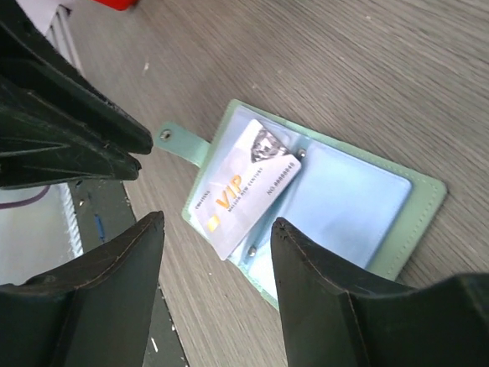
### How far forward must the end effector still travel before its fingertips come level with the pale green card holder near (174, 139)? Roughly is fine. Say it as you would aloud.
four inches

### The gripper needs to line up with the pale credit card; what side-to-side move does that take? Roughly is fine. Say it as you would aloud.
right by one inch

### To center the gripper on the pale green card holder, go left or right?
left

